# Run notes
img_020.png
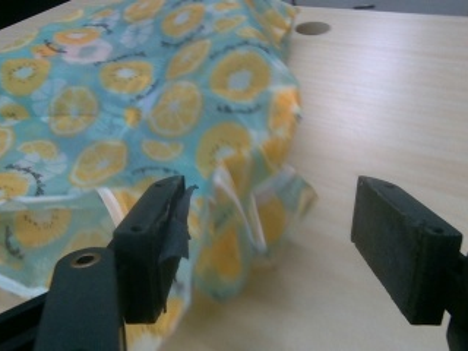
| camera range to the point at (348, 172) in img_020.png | 23.6cm |
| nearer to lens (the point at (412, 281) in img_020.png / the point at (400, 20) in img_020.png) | The point at (412, 281) in img_020.png |
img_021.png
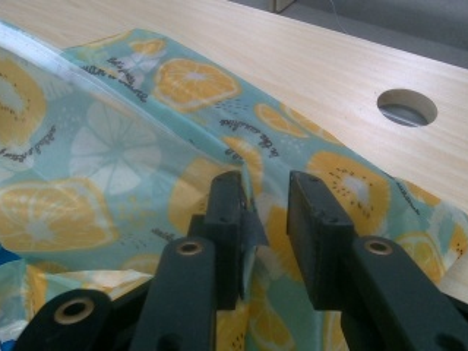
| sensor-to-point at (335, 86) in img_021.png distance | 30.3cm |
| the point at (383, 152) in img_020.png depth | 24.2cm |
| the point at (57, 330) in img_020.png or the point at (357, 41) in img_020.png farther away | The point at (357, 41) in img_020.png |
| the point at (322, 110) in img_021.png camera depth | 28.4cm |
